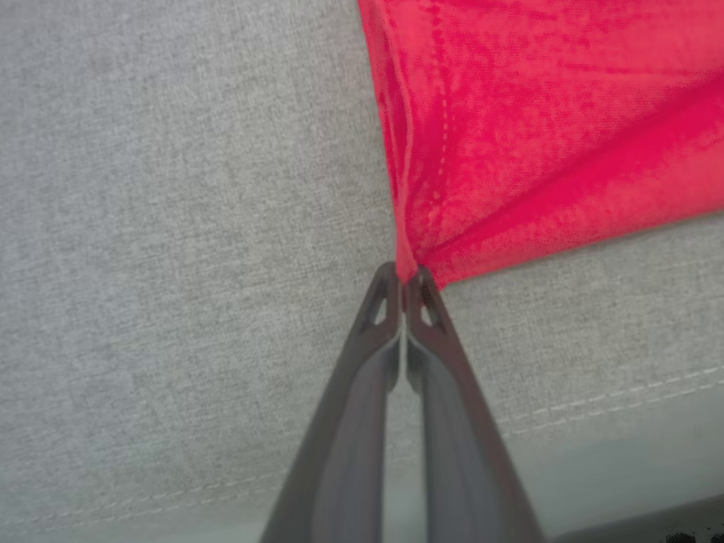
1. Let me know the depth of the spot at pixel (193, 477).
13.9 cm
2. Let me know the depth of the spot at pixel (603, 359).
11.9 cm
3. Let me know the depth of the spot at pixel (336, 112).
12.2 cm
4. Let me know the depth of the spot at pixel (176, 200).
12.8 cm
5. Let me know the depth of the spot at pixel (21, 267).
13.5 cm
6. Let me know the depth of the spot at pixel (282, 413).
13.0 cm
